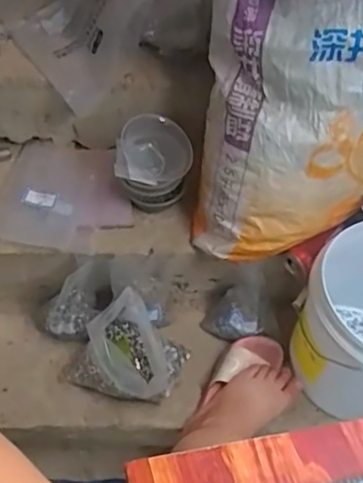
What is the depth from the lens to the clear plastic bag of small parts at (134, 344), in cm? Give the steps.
Edges: (132, 287), (78, 386)
Real size across the view ≈ 19.1 cm
Size in pixels = √((132 − 78)² + (386 − 287)²) = 113 px
Focal length ≈ 570 px
Depth = focal length × real size ÷ size in pixels = 570 × 19.1 ÷ 113 = 96.3 cm
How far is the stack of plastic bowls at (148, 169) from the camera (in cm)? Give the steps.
Edges: (152, 113), (152, 212)
Real size across the view ≈ 17.1 cm
Size in pixels = 212 − 113 = 99 px
Depth = focal length × real size ÷ size in pixels = 570 × 17.1 ÷ 99 = 98.5 cm
